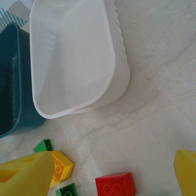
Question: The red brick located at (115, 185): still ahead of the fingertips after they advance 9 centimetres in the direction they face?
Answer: No

